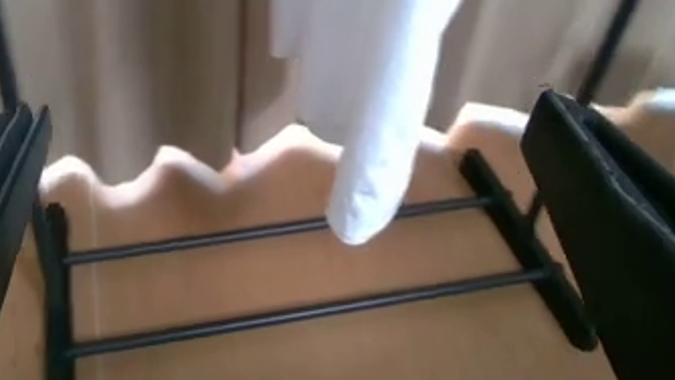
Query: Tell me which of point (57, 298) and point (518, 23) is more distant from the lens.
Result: point (518, 23)
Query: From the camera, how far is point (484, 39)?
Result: about 1.156 metres
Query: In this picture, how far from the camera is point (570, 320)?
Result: about 1.061 metres
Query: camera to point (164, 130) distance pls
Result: about 1.132 metres
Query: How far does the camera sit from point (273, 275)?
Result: about 1.064 metres
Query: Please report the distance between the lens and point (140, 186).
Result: about 1.162 metres
